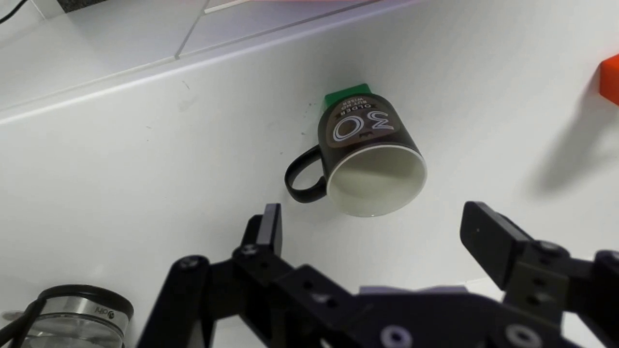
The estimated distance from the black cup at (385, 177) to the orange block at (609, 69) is 29.7 centimetres.
